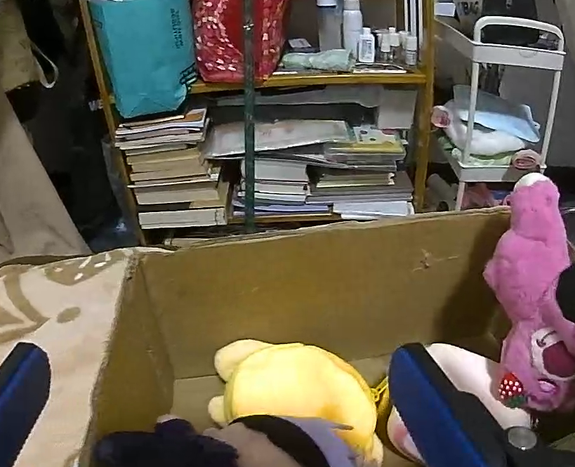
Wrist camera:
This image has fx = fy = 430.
Operator: Which one is closer up, pixel (316, 204) or the teal paper bag at (146, 38)?
Robot: teal paper bag at (146, 38)
Operator: Okay, pixel (293, 386) versus pixel (233, 160): which one's closer to the camera?
Robot: pixel (293, 386)
Operator: Quick one: depth of pixel (550, 169) (centimeters)?
Robot: 119.9
Operator: Please tell me the depth of pixel (53, 270) as seen from the camera. Measure in centimeters.
Robot: 40.4
Operator: Need depth of pixel (525, 359) from the camera. Measure in centimeters.
Robot: 18.1
